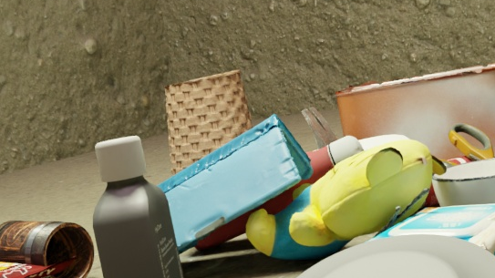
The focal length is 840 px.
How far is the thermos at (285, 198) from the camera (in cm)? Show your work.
Edges: (202, 250), (354, 136)
Actual size parallel to the image plane: about 23.0 cm
Size in the image = sqrt((354 - 202)^2 + (250 - 136)^2) = 190 px
Depth = focal length * actual size / size in the image = 840 * 23.0 / 190 = 101.7 cm
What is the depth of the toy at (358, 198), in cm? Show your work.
Edges: (257, 250), (434, 158)
Actual size parallel to the image plane: about 20.2 cm
Size in the image = sqrt((434 - 257)^2 + (250 - 158)^2) = 199 px
Depth = focal length * actual size / size in the image = 840 * 20.2 / 199 = 85.3 cm
